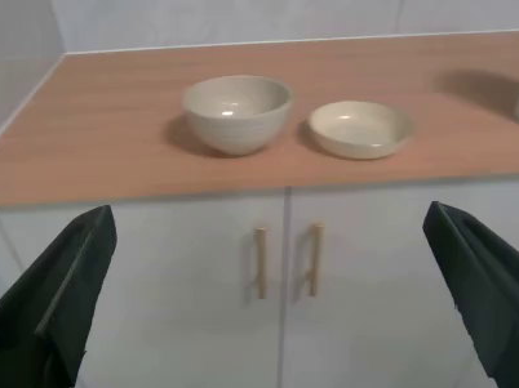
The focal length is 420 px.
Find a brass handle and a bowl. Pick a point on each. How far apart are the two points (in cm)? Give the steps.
Brass handle: at (318, 224), depth ≈ 58.3 cm
Bowl: at (235, 105), depth ≈ 61.1 cm
Gap in the image plane ≈ 21.0 cm
Depth gap = 61.1 - 58.3 = 2.8 cm
Total distance = sqrt(gap in the image plane^2 + depth gap^2) = sqrt(21.0^2 + 2.8^2) = 21.2 cm
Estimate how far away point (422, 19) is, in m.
0.957
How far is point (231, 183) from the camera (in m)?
0.515
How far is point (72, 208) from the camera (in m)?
0.537
